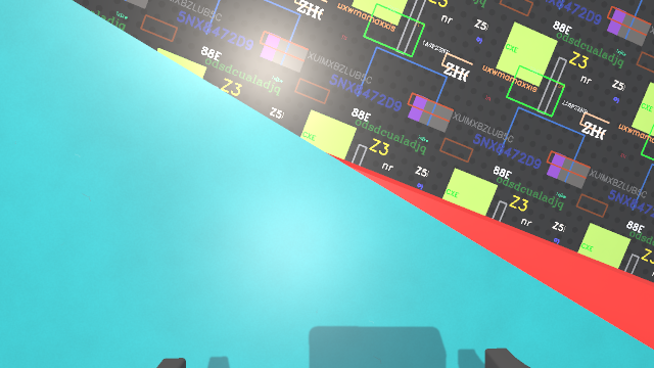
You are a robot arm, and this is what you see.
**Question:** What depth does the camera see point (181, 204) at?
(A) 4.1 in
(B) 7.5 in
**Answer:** B

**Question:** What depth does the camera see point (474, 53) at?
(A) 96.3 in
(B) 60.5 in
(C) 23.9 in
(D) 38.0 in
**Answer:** D

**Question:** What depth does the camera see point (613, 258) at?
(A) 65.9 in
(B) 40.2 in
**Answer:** B

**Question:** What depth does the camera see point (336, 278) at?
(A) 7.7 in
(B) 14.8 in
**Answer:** A

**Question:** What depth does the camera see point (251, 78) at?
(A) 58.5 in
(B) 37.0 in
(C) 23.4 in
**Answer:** B

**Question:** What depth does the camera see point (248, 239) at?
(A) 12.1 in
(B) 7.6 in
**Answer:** B

